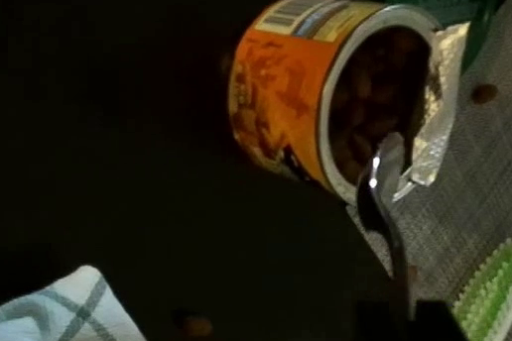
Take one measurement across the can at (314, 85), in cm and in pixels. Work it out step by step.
Real size ≈ 7.9 cm
Edge pixels: (271, 170), (357, 1)
Apparent size = √((357 - 271)² + (170 - 1)²) = 190 px
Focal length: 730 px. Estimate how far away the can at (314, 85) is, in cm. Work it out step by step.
Distance = focal length × real size / apparent size = 730 × 7.9 / 190 = 30.4 cm
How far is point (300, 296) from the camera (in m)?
0.41
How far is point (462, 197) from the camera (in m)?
0.47
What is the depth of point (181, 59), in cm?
30.8
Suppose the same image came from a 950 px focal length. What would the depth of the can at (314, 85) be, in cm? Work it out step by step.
Distance = focal length × real size / apparent size = 950 × 7.9 / 190 = 39.5 cm
